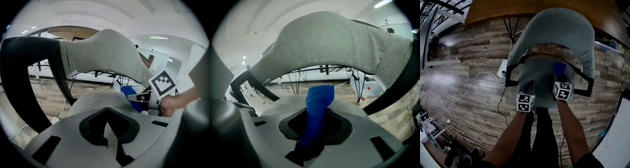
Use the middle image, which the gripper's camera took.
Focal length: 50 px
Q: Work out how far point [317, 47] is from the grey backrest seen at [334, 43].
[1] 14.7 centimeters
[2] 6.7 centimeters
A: [2] 6.7 centimeters
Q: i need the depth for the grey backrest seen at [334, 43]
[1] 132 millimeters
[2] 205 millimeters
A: [1] 132 millimeters
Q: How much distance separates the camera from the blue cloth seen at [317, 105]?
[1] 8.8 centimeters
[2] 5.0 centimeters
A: [1] 8.8 centimeters
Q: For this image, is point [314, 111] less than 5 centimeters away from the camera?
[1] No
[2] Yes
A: [1] No
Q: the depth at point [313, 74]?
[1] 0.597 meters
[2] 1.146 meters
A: [2] 1.146 meters
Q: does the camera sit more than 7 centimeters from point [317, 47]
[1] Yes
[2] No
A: [1] Yes
